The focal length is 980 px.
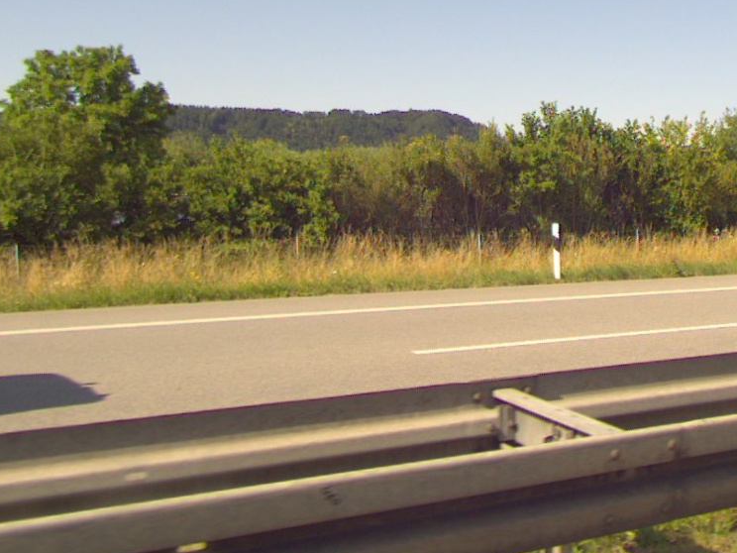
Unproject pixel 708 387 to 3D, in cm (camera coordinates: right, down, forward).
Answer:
(141, 44, 398)

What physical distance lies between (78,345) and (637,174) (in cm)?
2467

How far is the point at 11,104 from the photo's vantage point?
22.1 ft

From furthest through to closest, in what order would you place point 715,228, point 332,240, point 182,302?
1. point 715,228
2. point 332,240
3. point 182,302

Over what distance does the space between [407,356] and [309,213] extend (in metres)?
17.4

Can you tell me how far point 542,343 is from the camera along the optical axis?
8921 millimetres

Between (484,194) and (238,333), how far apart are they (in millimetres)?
19913

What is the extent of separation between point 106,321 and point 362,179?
56.0ft

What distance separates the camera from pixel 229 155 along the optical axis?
25943 mm

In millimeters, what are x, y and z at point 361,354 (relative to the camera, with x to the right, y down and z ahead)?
(-43, 637, 8649)

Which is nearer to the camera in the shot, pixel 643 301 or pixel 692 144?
pixel 643 301

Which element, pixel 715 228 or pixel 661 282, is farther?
pixel 715 228

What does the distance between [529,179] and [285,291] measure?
595 inches

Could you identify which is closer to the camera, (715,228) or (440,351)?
(440,351)

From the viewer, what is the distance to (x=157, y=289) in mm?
14677

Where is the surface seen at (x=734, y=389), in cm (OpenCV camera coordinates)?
(155, 46, 407)

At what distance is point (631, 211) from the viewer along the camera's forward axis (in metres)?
32.1

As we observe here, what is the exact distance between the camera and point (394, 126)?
1078 inches

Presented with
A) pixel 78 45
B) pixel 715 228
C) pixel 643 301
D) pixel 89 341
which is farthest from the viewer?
pixel 78 45

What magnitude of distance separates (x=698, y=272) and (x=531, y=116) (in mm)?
15294

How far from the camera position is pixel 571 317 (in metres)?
11.0

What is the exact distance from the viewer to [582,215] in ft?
98.6

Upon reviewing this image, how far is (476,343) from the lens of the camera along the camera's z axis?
897 cm
